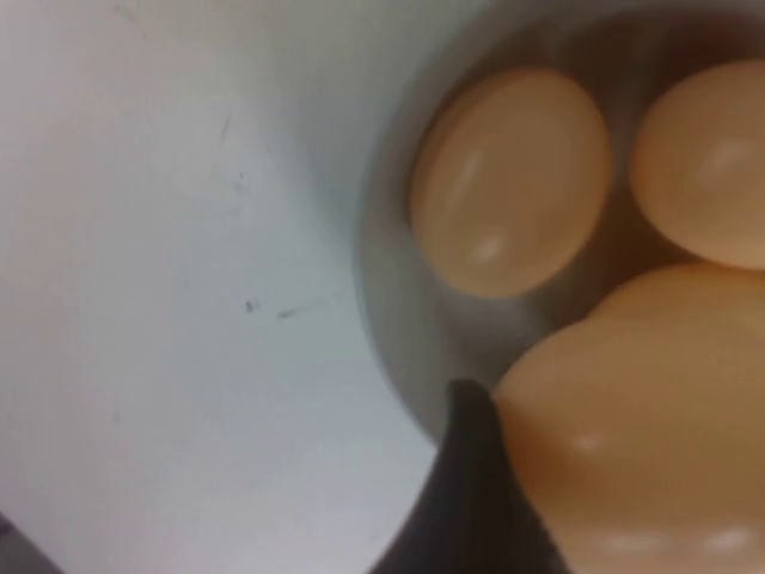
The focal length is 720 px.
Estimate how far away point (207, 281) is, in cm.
22.6
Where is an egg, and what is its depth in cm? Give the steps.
Pixel: (510, 182)
Edges: (429, 263), (592, 100)
Size in pixels = √((592 - 429)² + (263 - 100)²) = 231 px
True size ≈ 5.2 cm
Depth = focal length × true size / size in pixels = 720 × 5.2 / 231 = 16.2 cm
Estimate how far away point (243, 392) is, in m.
0.234
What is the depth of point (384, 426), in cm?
22.6
